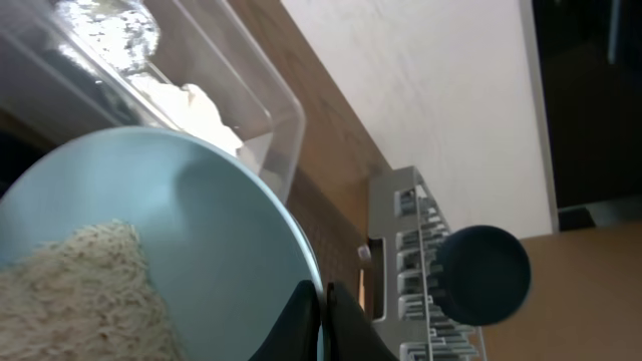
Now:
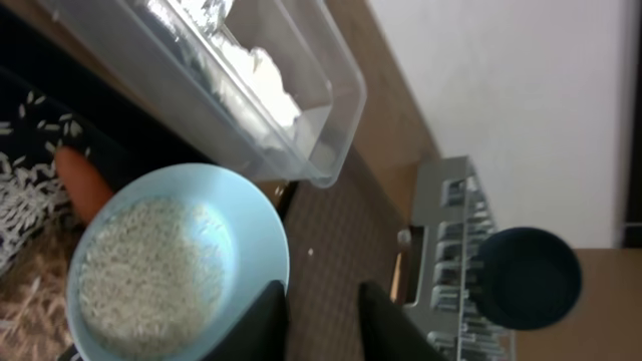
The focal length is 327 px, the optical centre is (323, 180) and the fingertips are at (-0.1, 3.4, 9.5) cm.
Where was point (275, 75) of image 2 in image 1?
[212, 109]
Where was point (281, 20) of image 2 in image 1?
[212, 55]
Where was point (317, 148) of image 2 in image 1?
[263, 175]
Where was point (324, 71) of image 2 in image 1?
[260, 100]
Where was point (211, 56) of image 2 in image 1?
[133, 96]
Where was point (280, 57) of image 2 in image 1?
[215, 91]
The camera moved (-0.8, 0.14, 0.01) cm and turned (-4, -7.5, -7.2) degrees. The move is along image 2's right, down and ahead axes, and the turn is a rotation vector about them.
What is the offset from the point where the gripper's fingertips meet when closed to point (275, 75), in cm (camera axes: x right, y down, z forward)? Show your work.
In image 1: (212, 109)
Lens distortion: small
Corrected for the turn = (212, 109) rotated by (4, 7.5, 7.2) degrees = (267, 77)
Shift in x = 267 - 275 = -8 px, too small to triangulate
Estimated depth ~ 30.4 cm
Right of the camera = (x - centre x) * depth / focal length = (275 - 323) * 30.4 / 327 = -4.5 cm
Down from the camera = (y - centre y) * depth / focal length = (75 - 180) * 30.4 / 327 = -9.8 cm
Offset = (right, down, depth) - fingertips = (-4.5, -9.8, 30.4) - (-0.1, 3.4, 9.5) = (-4.4, -13.2, 20.9) cm
Would the fingertips close on that exact spot? no
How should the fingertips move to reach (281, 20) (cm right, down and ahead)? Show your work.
In image 1: (212, 55)
Lens distortion: small
Corrected for the turn = (212, 55) rotated by (4, 7.5, 7.2) degrees = (273, 22)
Shift in x = 273 - 281 = -8 px, too small to triangulate
Estimated depth ~ 28.3 cm
Right of the camera = (x - centre x) * depth / focal length = (281 - 323) * 28.3 / 327 = -3.6 cm
Down from the camera = (y - centre y) * depth / focal length = (20 - 180) * 28.3 / 327 = -13.8 cm
Offset = (right, down, depth) - fingertips = (-3.6, -13.8, 28.3) - (-0.1, 3.4, 9.5) = (-3.5, -17.2, 18.8) cm
Would the fingertips close on that exact spot? no
